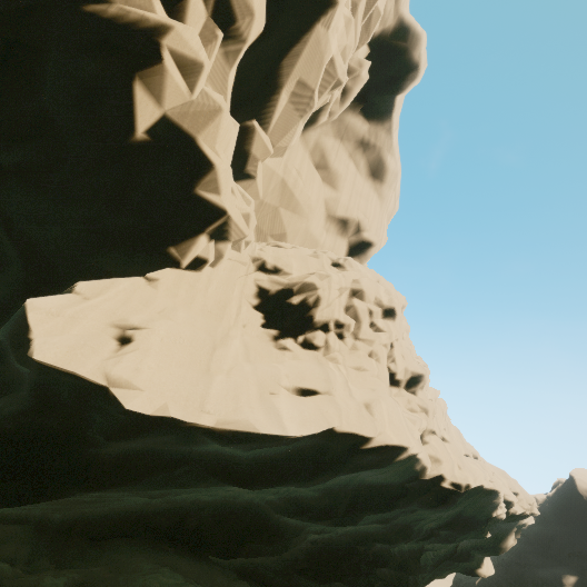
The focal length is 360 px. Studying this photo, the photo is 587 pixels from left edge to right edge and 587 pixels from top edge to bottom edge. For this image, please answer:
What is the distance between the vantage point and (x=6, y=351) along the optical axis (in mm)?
7299

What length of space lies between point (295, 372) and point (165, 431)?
3.92 meters

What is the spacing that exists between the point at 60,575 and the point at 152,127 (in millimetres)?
12750

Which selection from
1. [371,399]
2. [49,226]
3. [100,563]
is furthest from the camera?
[100,563]

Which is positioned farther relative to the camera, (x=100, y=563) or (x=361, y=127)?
(x=361, y=127)

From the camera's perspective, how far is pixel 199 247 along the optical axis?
10885mm

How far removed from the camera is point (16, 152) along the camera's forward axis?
8.82 m

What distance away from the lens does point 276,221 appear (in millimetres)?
19484

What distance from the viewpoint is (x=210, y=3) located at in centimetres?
987

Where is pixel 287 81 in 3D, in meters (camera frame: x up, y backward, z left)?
(8.75, -14.10, 0.25)

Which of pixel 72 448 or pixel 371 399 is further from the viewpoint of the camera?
pixel 371 399

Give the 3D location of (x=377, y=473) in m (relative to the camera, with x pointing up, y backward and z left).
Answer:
(-5.25, -10.96, -2.46)

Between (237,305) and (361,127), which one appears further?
(361,127)

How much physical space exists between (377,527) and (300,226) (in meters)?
14.9

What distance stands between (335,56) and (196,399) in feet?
52.2

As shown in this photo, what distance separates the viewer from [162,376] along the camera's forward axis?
5.85m

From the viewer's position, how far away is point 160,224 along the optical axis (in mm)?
10187

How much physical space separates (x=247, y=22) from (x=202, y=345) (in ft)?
33.8

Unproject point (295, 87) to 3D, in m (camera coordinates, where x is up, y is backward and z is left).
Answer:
(8.91, -14.76, -0.07)

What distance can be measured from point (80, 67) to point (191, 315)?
267 inches

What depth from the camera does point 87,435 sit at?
219 inches

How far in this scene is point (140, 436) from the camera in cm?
532

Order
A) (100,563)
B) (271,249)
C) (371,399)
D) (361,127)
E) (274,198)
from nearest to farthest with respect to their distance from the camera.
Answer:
(371,399), (100,563), (271,249), (274,198), (361,127)
